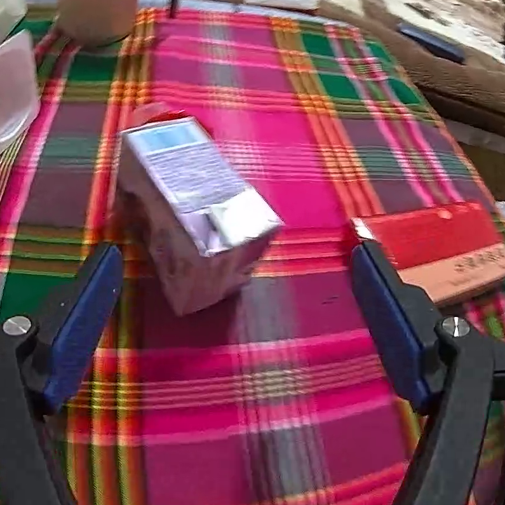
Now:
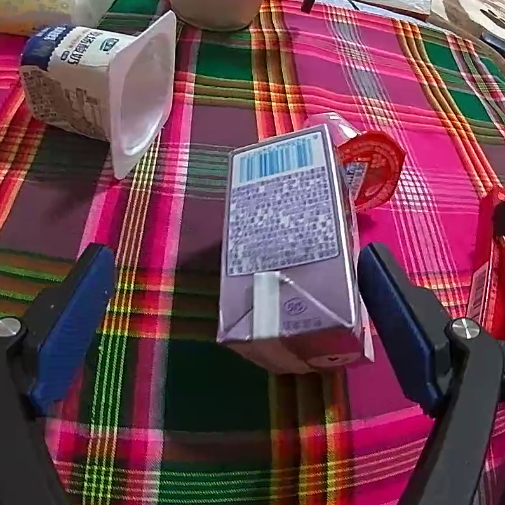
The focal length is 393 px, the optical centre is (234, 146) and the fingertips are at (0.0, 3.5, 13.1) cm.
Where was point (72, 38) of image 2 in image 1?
out of view
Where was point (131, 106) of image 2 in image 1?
out of view
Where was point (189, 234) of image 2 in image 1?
[35, 198]
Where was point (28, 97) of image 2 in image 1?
out of view
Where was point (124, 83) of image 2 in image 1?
out of view
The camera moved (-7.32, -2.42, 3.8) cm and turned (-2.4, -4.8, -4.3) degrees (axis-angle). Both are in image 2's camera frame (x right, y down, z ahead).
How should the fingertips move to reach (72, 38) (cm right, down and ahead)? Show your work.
In image 1: out of view, so can't triangulate
Depth by eye ≈ 15.5 cm
Right of the camera ≈ -7.0 cm
Down from the camera ≈ -4.7 cm
From the fingertips = (right, down, depth) − fingertips = (-7.0, -4.7, 15.5) − (0.0, 3.5, 13.1) = (-7.0, -8.2, 2.4) cm
Would the fingertips close on that exact spot? no
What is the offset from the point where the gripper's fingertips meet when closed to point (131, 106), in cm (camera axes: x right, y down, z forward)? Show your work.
In image 1: out of view, so can't triangulate
Depth by eye ≈ 15.9 cm
Right of the camera ≈ -4.3 cm
Down from the camera ≈ -1.7 cm
From the fingertips = (right, down, depth) − fingertips = (-4.3, -1.7, 15.9) − (0.0, 3.5, 13.1) = (-4.3, -5.2, 2.8) cm
Would the fingertips close on that exact spot? no
